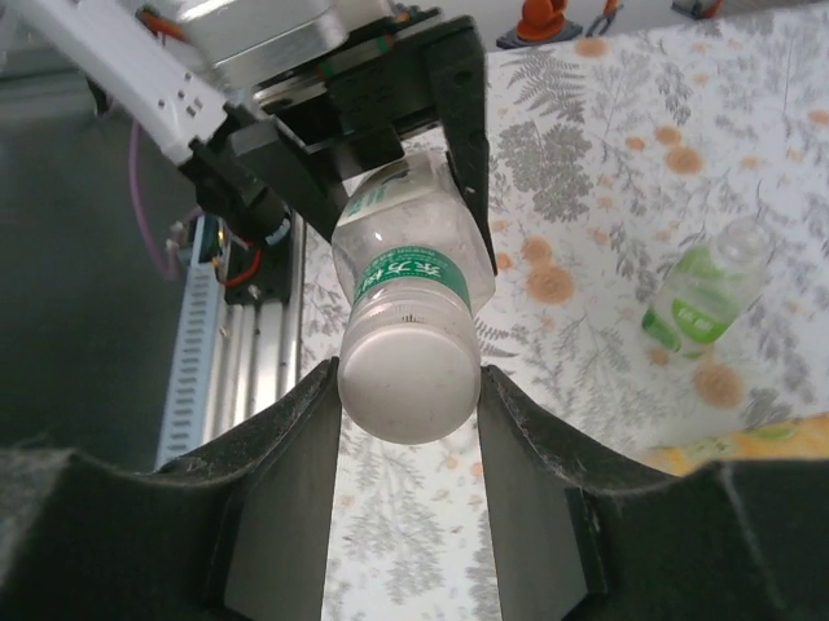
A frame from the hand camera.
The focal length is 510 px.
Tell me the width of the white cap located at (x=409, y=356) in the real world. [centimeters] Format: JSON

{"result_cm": 3.7}

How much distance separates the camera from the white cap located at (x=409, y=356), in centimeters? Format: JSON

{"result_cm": 13.2}

